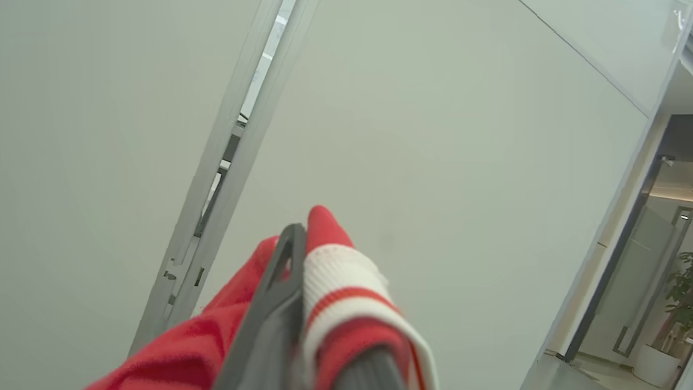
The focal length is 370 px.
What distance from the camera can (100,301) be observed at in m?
0.569

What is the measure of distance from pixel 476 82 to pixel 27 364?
99.5 cm

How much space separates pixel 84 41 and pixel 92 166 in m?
0.188

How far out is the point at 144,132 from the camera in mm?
561

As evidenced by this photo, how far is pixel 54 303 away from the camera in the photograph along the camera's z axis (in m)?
0.537

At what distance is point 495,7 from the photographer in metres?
0.798

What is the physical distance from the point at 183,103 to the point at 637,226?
4253 millimetres

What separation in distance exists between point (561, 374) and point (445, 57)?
3.328 m

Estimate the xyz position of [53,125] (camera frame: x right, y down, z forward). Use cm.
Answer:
(-44.3, -10.7, 50.0)

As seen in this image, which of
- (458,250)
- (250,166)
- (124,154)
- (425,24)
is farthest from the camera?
(458,250)

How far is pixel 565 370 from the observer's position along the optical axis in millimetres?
3321

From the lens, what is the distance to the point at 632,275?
374.7 centimetres

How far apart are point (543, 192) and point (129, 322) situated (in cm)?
95.7

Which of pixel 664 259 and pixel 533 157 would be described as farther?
pixel 664 259

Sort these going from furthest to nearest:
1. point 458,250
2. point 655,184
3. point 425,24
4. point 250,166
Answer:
point 655,184, point 458,250, point 425,24, point 250,166

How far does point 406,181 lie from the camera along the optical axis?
780 millimetres

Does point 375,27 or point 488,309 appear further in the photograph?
point 488,309

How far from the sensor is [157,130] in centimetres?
56.9

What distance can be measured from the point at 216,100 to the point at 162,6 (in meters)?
0.162

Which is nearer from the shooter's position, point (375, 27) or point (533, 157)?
point (375, 27)

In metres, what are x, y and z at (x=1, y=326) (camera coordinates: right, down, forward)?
(-0.555, 0.213, 0.505)

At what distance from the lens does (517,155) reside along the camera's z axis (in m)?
0.897

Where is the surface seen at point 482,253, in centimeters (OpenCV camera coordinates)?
(31.7, 13.8, 90.6)
